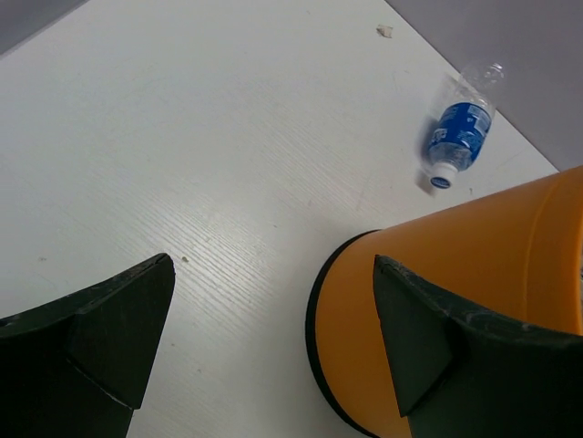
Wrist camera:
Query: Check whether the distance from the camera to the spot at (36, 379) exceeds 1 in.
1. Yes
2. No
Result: 1
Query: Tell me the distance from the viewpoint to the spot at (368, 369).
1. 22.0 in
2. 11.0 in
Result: 2
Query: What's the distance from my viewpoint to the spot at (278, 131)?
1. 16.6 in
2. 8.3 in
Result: 1
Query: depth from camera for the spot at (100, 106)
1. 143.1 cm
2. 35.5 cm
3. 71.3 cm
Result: 2
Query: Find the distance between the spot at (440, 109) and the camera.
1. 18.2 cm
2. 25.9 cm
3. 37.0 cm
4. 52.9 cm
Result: 4
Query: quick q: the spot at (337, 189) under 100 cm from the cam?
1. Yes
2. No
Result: 1
